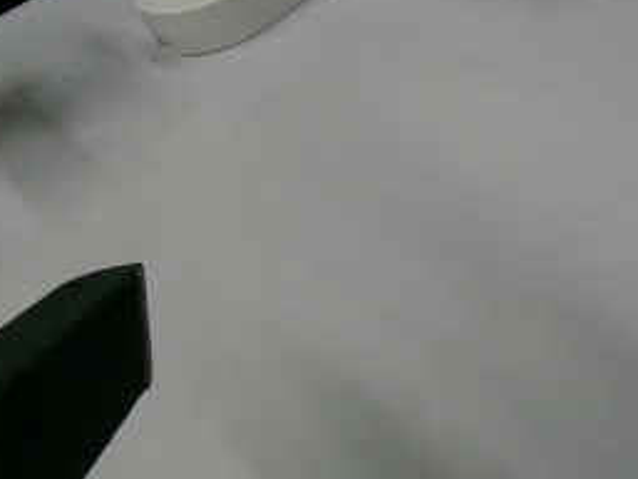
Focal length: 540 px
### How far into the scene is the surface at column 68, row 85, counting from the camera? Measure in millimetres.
373 mm.

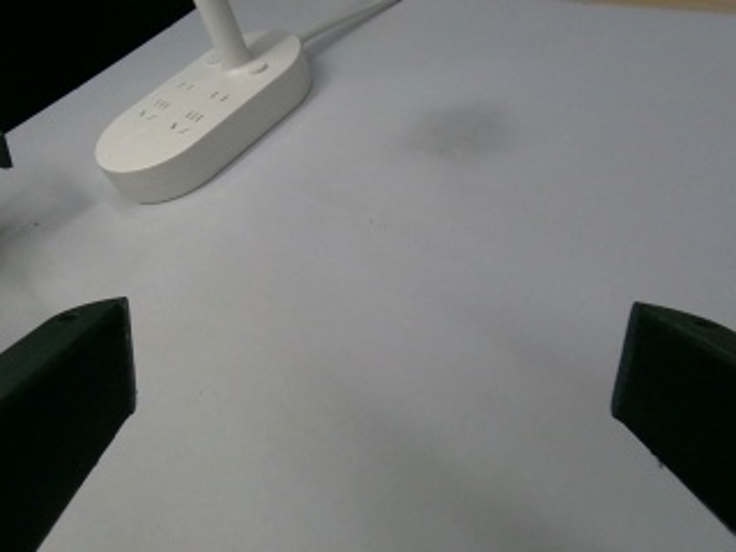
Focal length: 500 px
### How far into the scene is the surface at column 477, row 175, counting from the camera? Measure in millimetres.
284 mm.

